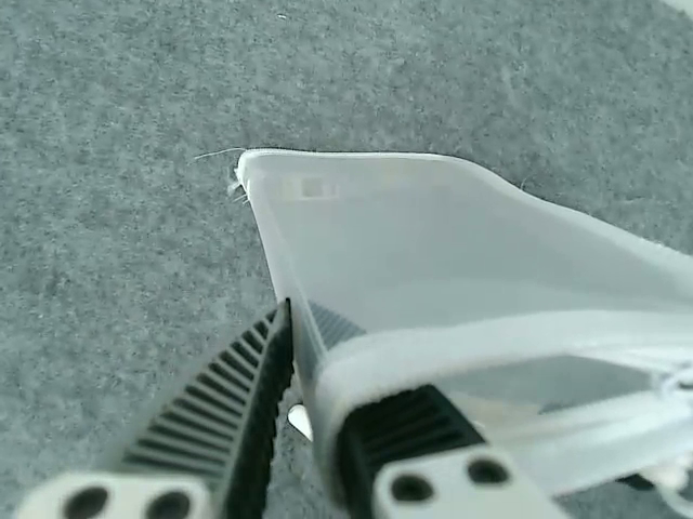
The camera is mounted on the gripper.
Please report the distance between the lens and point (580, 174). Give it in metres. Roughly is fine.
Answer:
0.32 metres
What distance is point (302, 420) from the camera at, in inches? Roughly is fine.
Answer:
10 inches
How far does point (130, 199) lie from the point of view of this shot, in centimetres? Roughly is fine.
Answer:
25 centimetres
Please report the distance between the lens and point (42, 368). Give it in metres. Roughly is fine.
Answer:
0.24 metres
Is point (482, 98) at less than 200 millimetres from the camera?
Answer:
no
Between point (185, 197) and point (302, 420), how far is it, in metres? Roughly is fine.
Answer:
0.13 metres
